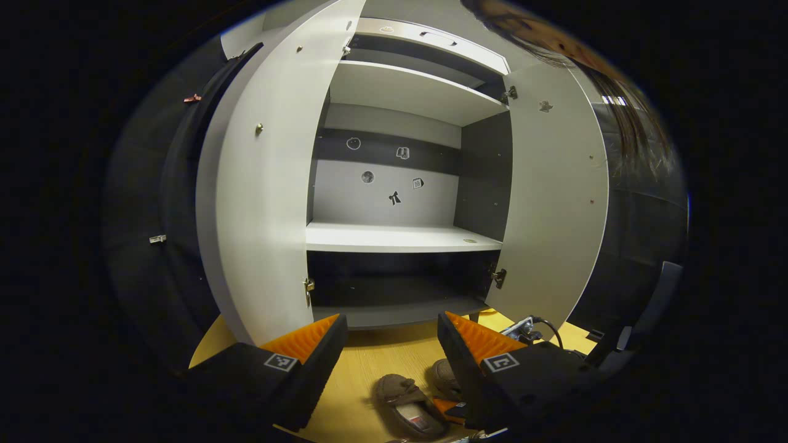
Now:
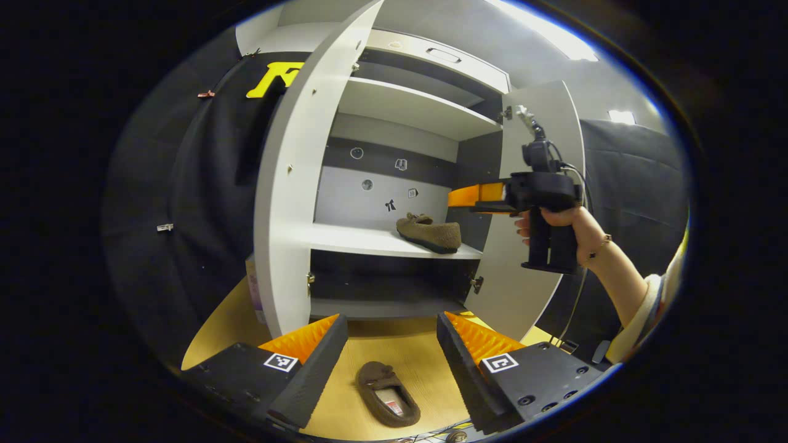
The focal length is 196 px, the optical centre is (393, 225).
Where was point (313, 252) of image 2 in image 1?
[309, 254]
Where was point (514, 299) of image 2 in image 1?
[543, 293]
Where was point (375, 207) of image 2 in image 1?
[378, 200]
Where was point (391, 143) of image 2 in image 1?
[390, 131]
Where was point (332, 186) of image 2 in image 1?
[328, 181]
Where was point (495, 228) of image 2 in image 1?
[514, 214]
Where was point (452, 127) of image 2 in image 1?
[453, 111]
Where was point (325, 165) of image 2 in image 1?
[318, 158]
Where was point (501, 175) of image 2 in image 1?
[514, 155]
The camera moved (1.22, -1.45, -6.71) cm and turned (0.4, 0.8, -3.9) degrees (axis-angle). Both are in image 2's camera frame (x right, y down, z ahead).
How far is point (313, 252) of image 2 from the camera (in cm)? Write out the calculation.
Same point in image 1: (309, 254)
Lens distortion: small
Corrected for the turn = (309, 254) rotated by (-0.4, -0.8, 3.9) degrees = (304, 250)
Disparity in x = 304 - 313 = -9 px, too small to triangulate
Estimated depth ~ 63.2 cm
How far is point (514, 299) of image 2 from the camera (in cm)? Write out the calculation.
Same point in image 1: (543, 293)
Lens distortion: too large to triangulate
Estimated depth ~ 36.7 cm
